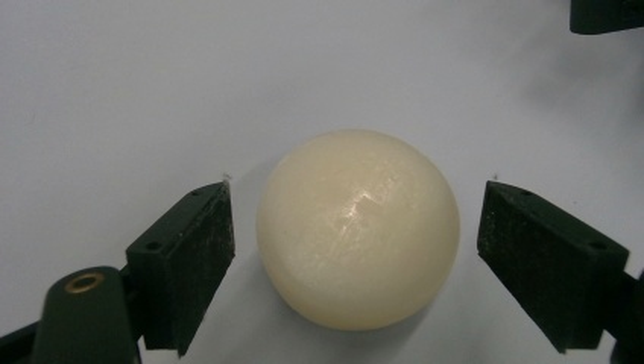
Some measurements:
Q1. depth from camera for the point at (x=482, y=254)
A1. The camera is 9.5 centimeters from the point at (x=482, y=254).

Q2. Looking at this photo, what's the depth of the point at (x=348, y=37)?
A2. Depth: 19.0 centimeters.

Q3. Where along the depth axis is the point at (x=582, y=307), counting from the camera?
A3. Around 6.4 centimeters.

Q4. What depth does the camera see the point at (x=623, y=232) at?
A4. Somewhere near 13.6 centimeters.

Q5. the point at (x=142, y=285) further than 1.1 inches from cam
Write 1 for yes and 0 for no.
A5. 1

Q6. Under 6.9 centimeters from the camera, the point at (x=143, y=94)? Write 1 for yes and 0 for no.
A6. 0

